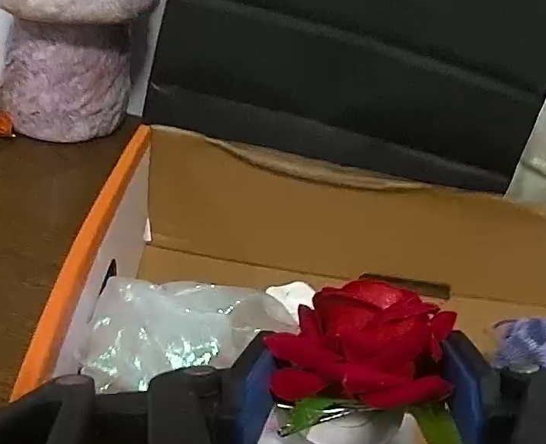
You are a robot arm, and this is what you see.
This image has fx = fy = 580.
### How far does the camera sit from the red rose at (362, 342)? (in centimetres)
About 13.6 centimetres

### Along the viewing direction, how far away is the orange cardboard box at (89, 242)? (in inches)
About 7.6 inches

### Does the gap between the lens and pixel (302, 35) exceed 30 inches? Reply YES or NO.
NO

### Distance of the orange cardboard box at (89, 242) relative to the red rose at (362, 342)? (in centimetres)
About 10.4 centimetres

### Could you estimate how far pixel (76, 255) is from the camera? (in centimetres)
About 18.4 centimetres

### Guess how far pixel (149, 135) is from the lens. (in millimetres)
About 282 millimetres

